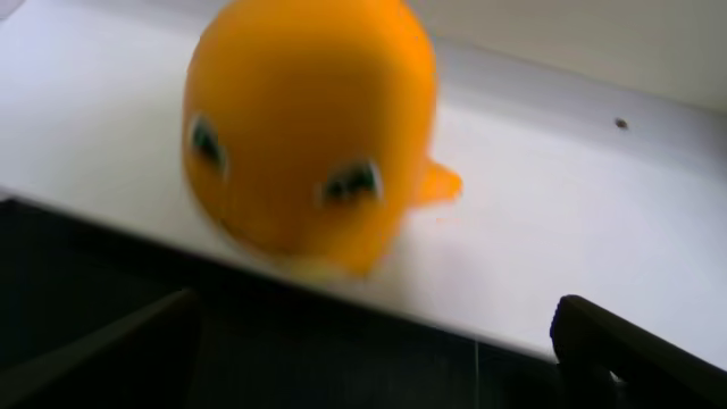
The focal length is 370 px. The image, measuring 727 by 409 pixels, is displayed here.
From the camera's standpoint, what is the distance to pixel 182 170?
0.21m

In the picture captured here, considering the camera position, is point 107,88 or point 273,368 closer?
point 273,368

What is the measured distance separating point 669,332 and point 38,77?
391 millimetres

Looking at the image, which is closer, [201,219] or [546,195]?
[201,219]

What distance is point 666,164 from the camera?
0.24 metres

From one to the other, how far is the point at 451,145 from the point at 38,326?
10.08 inches

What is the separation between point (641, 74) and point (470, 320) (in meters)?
0.22

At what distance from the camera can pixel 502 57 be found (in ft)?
0.89

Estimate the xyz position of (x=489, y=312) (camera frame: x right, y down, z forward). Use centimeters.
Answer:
(6.6, 5.3, 18.3)

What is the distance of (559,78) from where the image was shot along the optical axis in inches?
10.46

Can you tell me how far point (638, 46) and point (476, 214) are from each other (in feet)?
0.54

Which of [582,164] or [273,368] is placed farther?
[582,164]

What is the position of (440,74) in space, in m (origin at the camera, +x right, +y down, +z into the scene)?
(0.059, -0.092, 0.258)

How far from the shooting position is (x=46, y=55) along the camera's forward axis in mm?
240

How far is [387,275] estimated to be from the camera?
187 mm

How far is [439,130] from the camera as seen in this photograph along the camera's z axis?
9.22 inches

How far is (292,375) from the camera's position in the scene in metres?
0.21
